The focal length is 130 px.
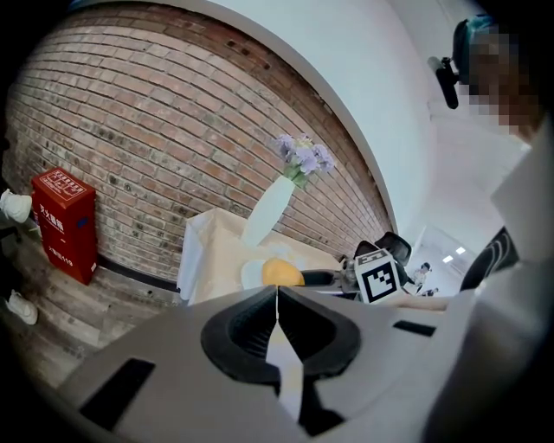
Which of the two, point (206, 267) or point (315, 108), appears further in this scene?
point (315, 108)

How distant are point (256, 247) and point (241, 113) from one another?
21.37 inches

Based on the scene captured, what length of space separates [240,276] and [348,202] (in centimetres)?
99.0

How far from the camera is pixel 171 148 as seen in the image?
409 mm

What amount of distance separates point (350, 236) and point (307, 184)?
811 millimetres

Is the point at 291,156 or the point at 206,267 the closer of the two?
the point at 206,267

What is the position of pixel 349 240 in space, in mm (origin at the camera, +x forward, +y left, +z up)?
(1240, -740, -203)

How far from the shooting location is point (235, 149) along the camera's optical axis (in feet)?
1.685

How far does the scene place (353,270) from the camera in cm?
21.2

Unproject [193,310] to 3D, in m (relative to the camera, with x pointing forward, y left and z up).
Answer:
(0.058, 0.047, -0.050)

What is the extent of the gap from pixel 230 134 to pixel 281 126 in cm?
23.8

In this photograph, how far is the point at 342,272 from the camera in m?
0.237

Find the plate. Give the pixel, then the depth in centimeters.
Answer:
(251, 273), 26.1 centimeters

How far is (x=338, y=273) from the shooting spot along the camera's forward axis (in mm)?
248

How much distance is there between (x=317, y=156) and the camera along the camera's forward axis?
0.294 meters

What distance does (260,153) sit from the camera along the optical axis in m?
0.564

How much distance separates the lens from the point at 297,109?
20.27 inches
